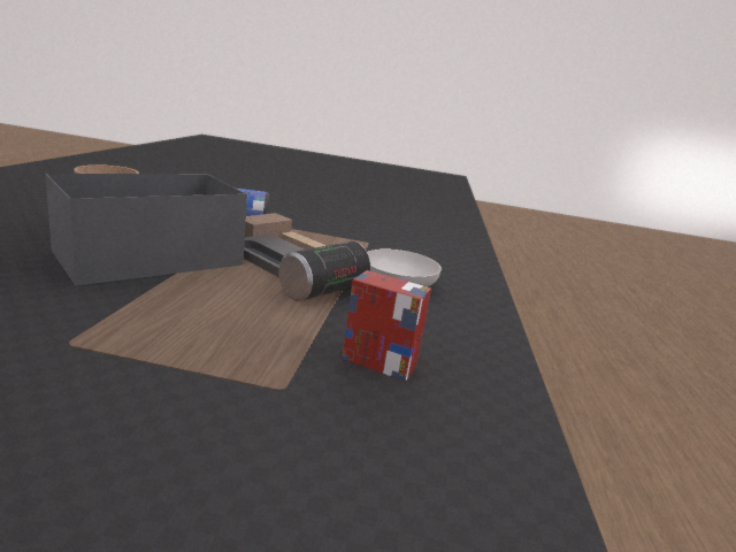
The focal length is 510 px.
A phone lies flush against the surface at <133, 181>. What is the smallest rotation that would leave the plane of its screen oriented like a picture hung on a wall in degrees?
roughly 0°
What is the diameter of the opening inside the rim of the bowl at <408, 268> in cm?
roughly 11.9 cm
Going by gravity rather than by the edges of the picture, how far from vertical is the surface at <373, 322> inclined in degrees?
roughly 0°
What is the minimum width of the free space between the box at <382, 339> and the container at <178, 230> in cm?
roughly 27.6 cm
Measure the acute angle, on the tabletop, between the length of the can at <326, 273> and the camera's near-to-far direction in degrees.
roughly 39°
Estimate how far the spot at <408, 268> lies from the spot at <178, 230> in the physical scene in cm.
roughly 35.9 cm
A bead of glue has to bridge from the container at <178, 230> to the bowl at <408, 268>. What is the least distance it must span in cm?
roughly 18.0 cm
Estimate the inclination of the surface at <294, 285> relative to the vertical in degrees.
roughly 0°
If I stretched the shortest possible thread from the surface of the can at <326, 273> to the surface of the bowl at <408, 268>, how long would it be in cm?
roughly 0.6 cm
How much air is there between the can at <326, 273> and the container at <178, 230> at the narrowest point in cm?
roughly 10.5 cm
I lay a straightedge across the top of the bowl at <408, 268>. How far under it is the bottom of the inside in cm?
roughly 3.5 cm
